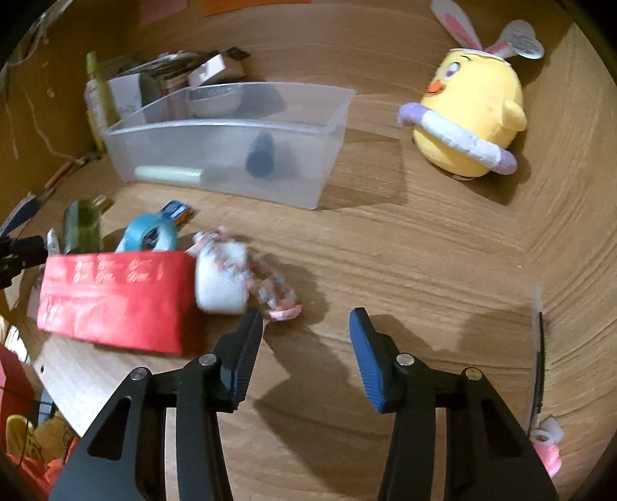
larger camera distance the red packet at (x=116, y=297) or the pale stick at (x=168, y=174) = The pale stick.
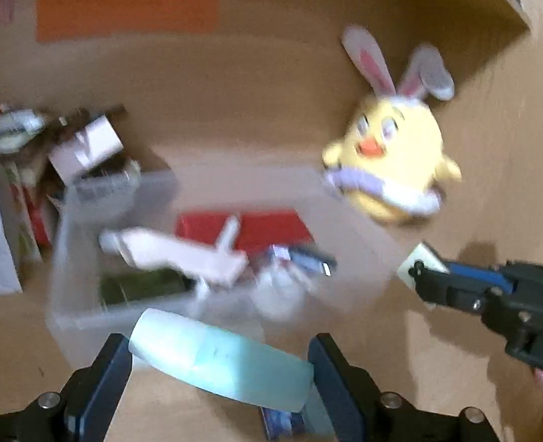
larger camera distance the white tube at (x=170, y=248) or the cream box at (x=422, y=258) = The white tube.
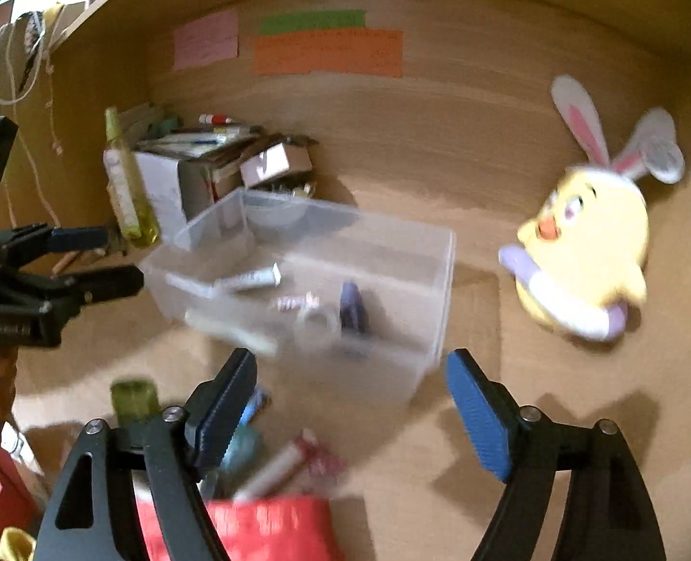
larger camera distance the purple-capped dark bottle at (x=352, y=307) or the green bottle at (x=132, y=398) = The purple-capped dark bottle.
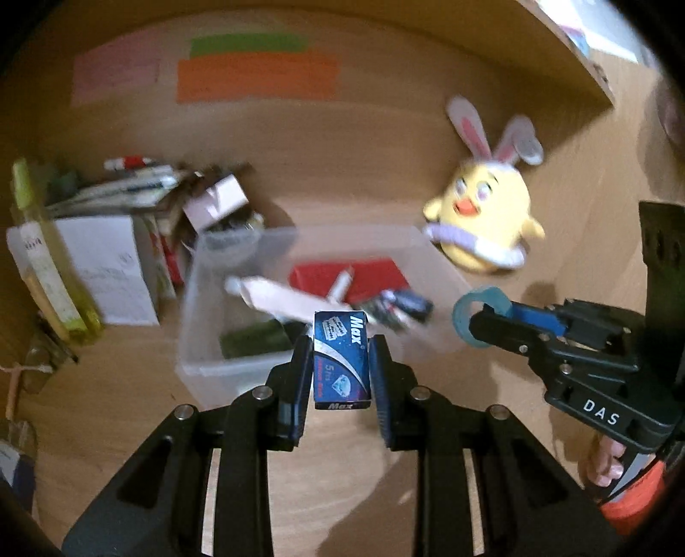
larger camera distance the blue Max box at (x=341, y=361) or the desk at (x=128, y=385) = The desk.
